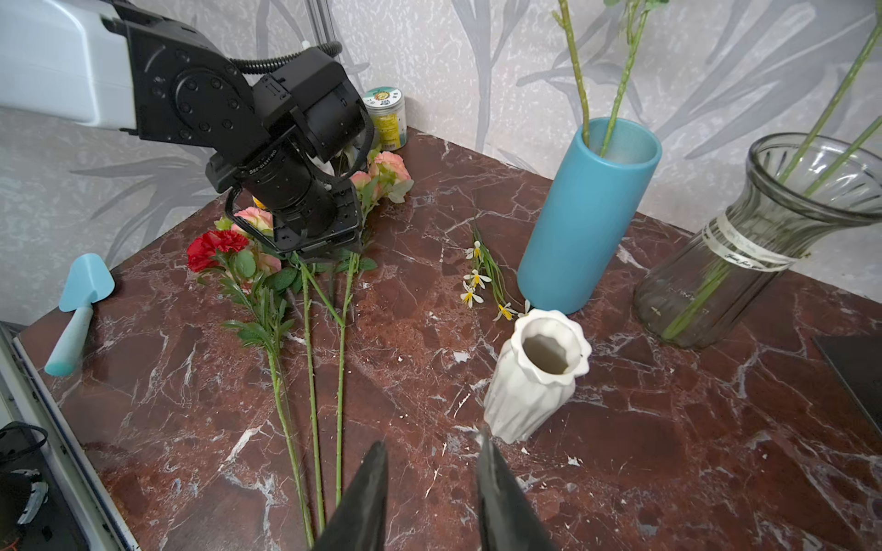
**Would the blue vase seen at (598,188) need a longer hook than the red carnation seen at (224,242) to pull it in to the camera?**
no

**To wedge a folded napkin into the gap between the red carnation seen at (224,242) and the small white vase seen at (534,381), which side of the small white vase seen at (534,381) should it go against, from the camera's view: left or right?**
left

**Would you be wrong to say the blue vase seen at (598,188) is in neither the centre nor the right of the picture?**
yes

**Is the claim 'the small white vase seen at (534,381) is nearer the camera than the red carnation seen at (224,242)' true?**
yes

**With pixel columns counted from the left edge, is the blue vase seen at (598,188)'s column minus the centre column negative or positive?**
positive

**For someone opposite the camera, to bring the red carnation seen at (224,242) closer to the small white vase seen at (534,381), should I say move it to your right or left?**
left

